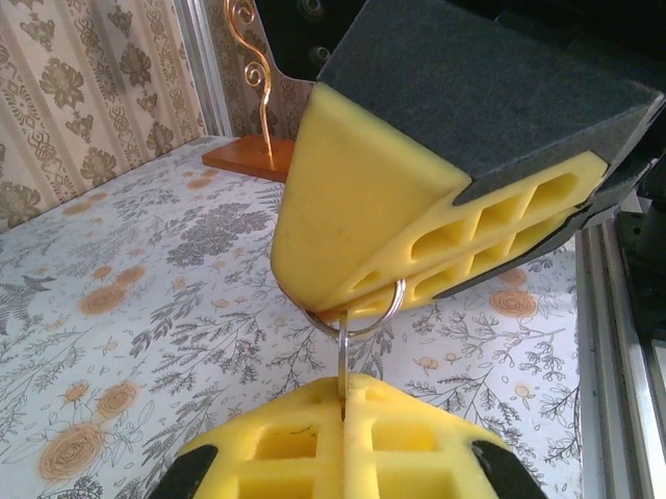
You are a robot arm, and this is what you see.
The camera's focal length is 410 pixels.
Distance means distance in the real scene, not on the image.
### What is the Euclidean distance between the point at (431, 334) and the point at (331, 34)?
10.2 inches

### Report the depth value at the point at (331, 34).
5.3 inches

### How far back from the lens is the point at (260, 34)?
30.0 inches

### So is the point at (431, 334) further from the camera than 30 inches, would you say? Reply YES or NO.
NO

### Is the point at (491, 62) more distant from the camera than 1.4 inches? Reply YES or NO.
YES

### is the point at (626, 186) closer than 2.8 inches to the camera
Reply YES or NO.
NO

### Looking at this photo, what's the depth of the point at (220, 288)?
16.3 inches

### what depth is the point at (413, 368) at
12.2 inches

